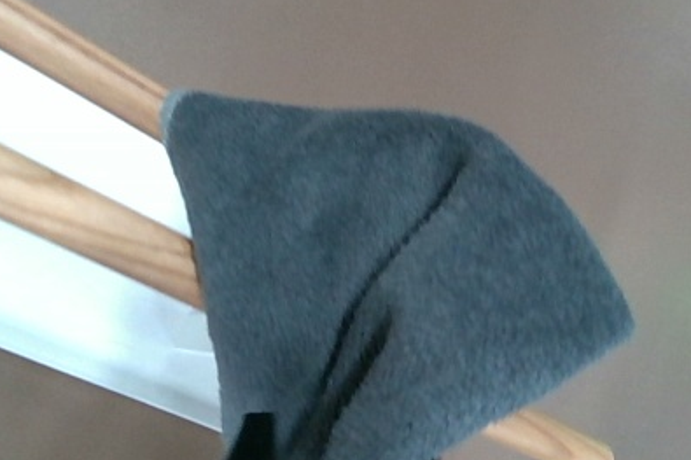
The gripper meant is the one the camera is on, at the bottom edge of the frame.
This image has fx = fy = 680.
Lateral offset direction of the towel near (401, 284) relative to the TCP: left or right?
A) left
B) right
B
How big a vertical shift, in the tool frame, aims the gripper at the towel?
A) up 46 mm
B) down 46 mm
A
